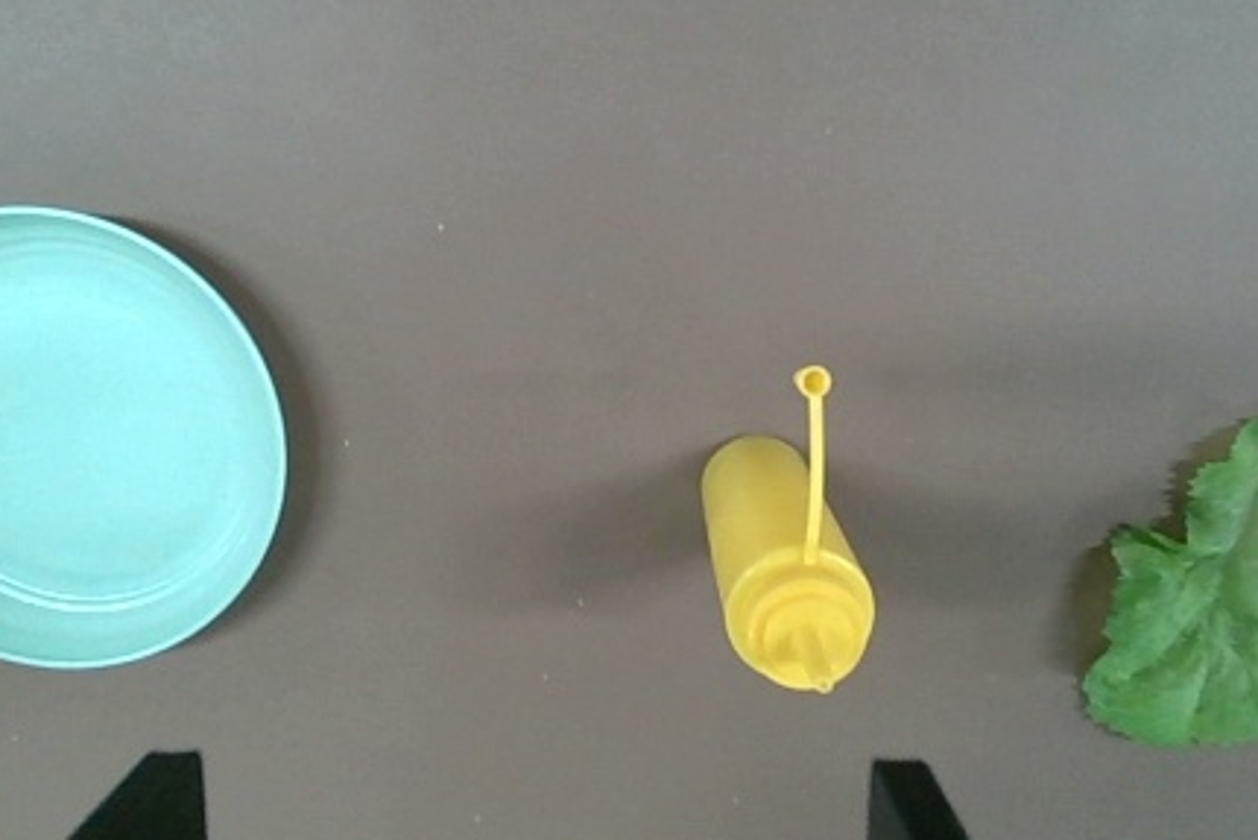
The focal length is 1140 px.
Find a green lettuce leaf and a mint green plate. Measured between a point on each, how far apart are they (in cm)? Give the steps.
Green lettuce leaf: pixel (1230, 619), depth: about 50.2 cm
Mint green plate: pixel (45, 420), depth: about 48.5 cm
Gap across the image: about 52.8 cm
Depth gap = 50.2 - 48.5 = 1.7 cm
Total distance = sqrt(gap across the image^2 + depth gap^2) = sqrt(52.8^2 + 1.7^2) = 52.8 cm
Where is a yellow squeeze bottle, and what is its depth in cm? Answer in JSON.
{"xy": [794, 586], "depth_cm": 35.1}
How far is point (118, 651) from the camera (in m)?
0.487
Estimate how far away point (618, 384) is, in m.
0.487
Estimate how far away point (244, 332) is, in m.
0.457
